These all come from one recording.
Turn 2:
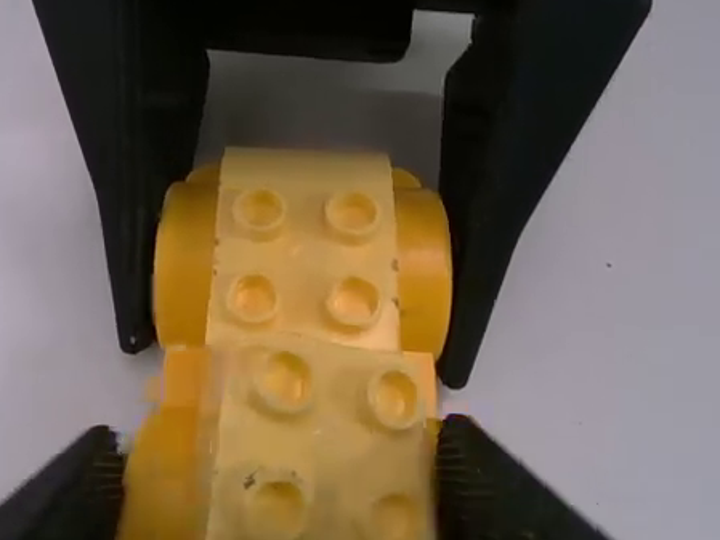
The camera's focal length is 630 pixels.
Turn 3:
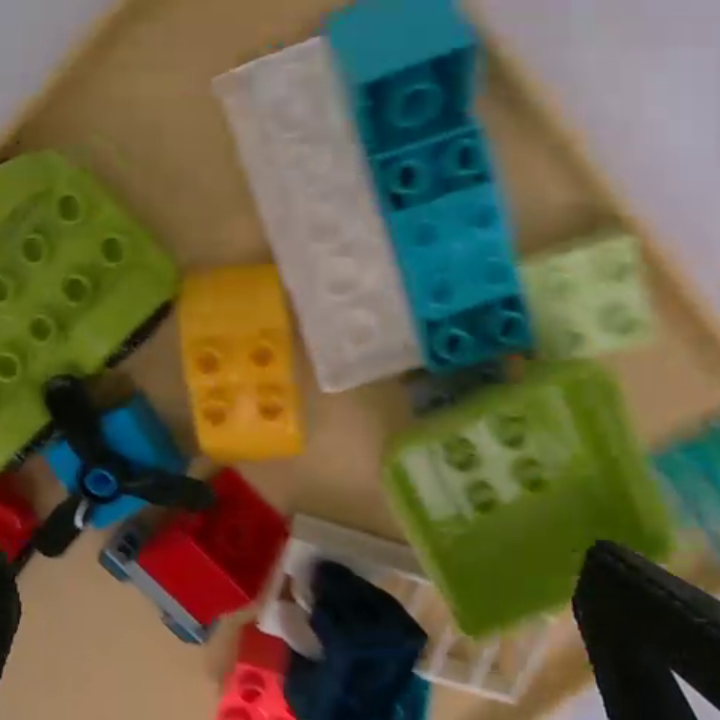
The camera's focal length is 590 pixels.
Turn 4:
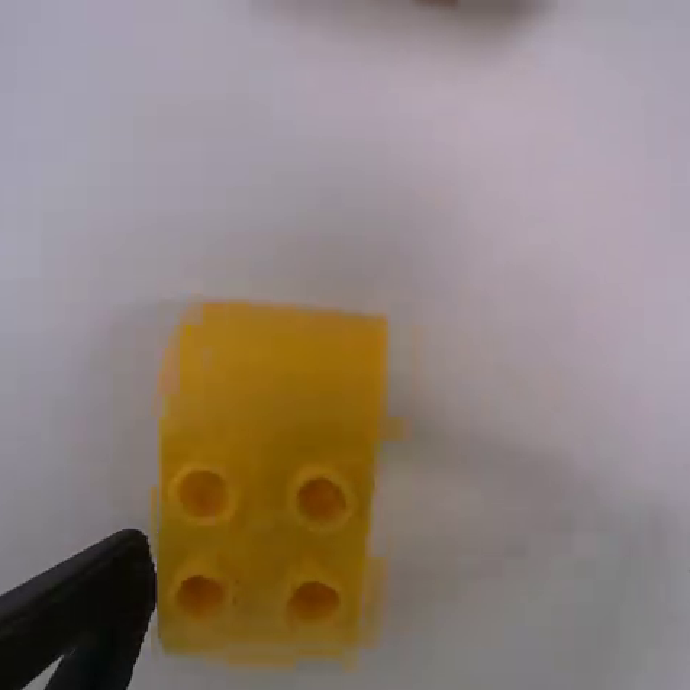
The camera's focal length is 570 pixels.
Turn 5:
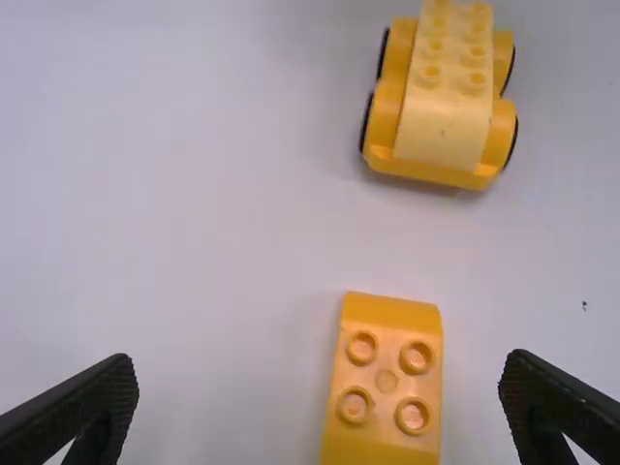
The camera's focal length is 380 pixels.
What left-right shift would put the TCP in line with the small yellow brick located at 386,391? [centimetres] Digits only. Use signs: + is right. +1.9
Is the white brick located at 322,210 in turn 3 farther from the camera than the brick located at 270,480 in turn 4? yes
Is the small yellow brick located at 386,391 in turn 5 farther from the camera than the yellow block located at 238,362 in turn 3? no
